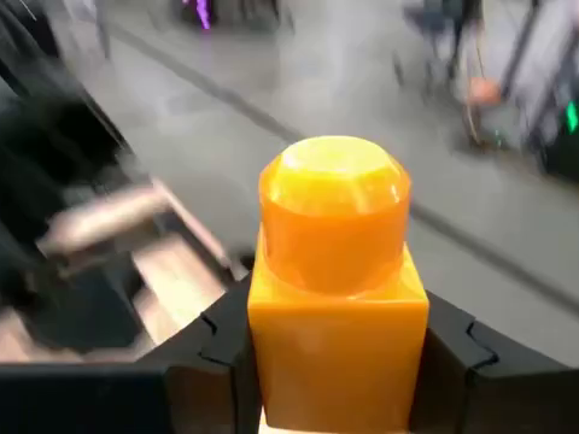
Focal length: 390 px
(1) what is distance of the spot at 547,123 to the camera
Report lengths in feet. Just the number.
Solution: 8.3
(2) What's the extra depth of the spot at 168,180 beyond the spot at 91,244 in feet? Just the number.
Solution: 5.4
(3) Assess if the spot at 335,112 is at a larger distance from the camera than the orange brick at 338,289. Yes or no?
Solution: Yes
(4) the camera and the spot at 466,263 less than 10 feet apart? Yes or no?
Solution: Yes
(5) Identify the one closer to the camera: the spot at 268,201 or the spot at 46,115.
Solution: spot at 268,201
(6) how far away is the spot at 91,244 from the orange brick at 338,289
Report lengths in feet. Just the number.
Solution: 2.4
